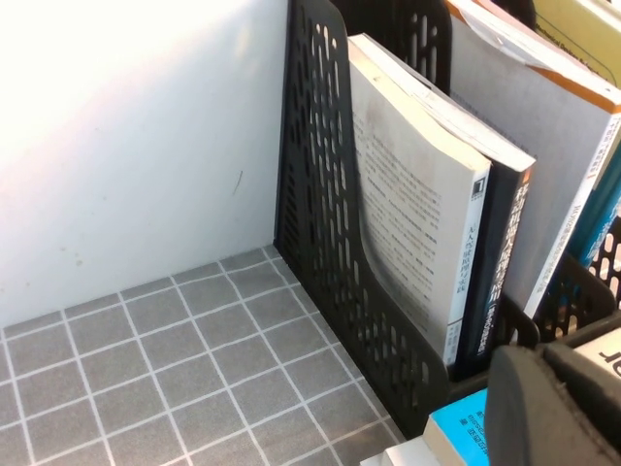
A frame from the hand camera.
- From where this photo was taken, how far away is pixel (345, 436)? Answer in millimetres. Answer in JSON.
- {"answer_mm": 469}
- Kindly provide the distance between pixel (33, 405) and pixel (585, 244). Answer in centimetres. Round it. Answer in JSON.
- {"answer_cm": 47}
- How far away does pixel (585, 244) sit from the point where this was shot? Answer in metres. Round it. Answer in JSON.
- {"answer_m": 0.49}
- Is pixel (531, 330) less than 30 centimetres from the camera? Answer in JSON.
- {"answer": false}
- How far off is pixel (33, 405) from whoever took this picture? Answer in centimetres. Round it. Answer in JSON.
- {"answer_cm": 47}
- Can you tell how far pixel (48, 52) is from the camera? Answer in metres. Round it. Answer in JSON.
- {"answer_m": 0.40}
